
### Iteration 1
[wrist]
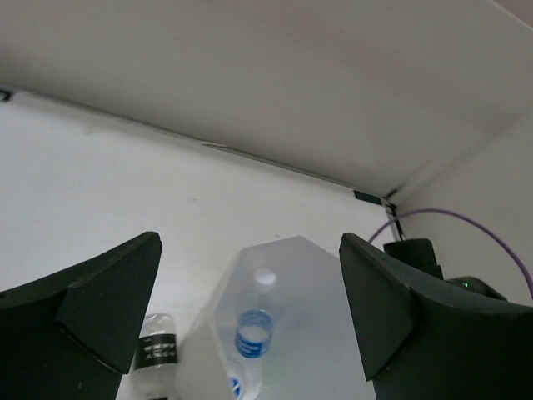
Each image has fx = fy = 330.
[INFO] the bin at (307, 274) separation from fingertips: 308 mm.

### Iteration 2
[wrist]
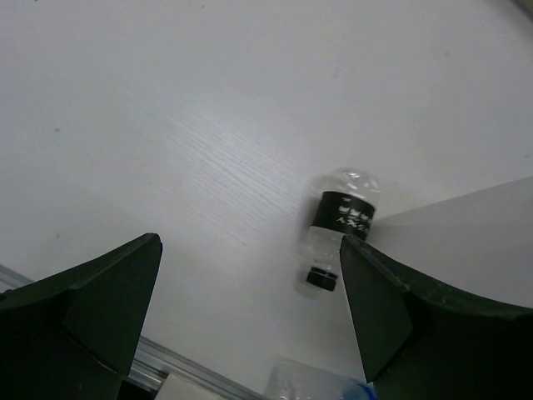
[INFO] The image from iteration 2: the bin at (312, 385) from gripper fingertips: 297 mm.
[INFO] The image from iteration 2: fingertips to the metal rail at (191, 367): 253 mm.
